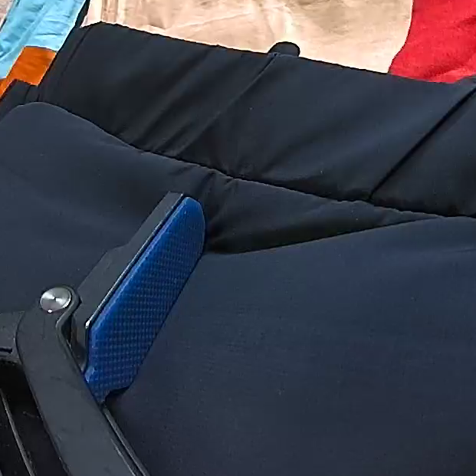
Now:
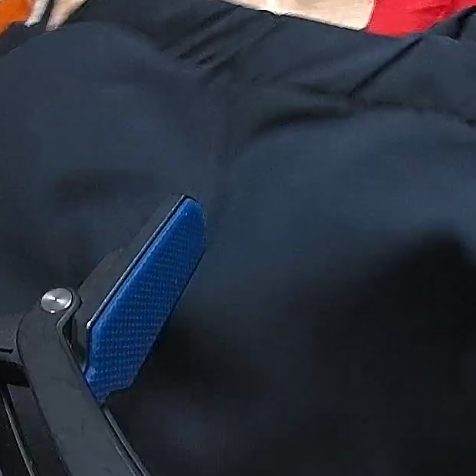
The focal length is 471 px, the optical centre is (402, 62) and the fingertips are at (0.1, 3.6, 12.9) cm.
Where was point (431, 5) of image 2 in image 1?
out of view
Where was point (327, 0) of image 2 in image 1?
[354, 20]
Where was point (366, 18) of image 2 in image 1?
[401, 39]
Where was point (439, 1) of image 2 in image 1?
out of view
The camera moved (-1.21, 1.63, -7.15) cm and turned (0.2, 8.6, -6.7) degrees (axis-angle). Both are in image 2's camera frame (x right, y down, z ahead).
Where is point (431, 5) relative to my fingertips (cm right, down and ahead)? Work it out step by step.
Match in image 1: out of view, so can't triangulate
Depth ≈ 31.9 cm
Right of the camera = (x − centre x) × depth / focal length = (431 − 402) × 31.9 / 471 = 2.0 cm
Down from the camera = (y − centre y) × depth / focal length = (5 − 62) × 31.9 / 471 = -3.9 cm
Offset = (right, down, depth) − fingertips = (2.0, -3.9, 31.9) − (0.1, 3.6, 12.9) = (1.9, -7.5, 19.0) cm
Would the fingertips close on that exact spot? no
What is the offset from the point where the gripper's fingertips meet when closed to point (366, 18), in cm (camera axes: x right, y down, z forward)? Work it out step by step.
Match in image 1: (401, 39)
Lens distortion: small
Corrected for the turn = (401, 39) rotated by (-0.2, -8.6, 6.7) degrees = (333, 36)
Disparity in x = 333 − 366 = -33 px
Pixels from centre = 333 − 402 = -69 px
Depth = (focal length × move right − pixels from centre × move ahead) / disparity = (471 × (-1.21) − (-69) × (-7.15)) / (-33) = (-569.91 − 493.35) / (-33) = -1063.26 / (-33) = 32.2 cm
Right of the camera = (x − centre x) × depth / focal length = (366 − 402) × 32.2 / 471 = -2.5 cm
Down from the camera = (y − centre y) × depth / focal length = (18 − 62) × 32.2 / 471 = -3.0 cm
Offset = (right, down, depth) − fingertips = (-2.5, -3.0, 32.2) − (0.1, 3.6, 12.9) = (-2.6, -6.6, 19.3) cm
Would the fingertips close on that exact spot? no
